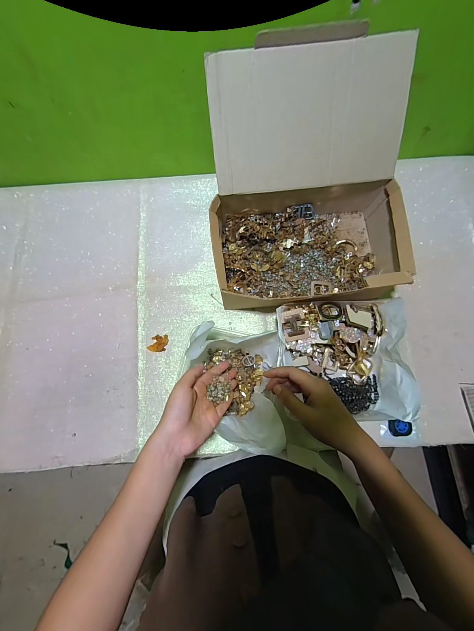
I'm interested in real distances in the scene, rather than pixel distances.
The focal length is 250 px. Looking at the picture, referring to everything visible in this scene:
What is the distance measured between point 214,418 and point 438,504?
120.9 cm

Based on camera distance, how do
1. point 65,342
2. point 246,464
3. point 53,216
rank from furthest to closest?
point 53,216
point 65,342
point 246,464

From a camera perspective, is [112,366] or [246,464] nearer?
[246,464]

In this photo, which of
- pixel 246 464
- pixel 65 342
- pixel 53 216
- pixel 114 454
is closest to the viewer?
pixel 246 464

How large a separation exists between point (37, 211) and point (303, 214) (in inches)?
23.14

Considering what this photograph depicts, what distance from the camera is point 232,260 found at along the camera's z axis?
0.508 meters

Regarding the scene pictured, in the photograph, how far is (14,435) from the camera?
456mm

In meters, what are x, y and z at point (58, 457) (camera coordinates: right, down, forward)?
(-0.320, 0.256, 0.445)

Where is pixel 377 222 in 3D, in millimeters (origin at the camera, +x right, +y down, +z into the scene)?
(283, -187, 500)

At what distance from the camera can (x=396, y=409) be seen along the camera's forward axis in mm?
402

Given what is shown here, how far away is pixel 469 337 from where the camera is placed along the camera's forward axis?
0.475 metres

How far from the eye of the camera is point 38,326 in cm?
50.3

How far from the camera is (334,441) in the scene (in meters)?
0.280

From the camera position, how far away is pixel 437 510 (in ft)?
3.229

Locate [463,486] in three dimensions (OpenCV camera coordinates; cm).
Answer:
(74.9, 56.7, 82.2)

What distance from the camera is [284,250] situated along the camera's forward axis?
20.20 inches

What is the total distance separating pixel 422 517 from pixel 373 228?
0.475 metres

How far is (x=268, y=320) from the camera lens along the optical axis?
500 mm

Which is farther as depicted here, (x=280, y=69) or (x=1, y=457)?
(x=1, y=457)

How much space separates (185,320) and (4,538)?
132.7cm

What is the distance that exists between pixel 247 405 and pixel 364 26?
587 mm

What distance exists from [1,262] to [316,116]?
67.4 cm
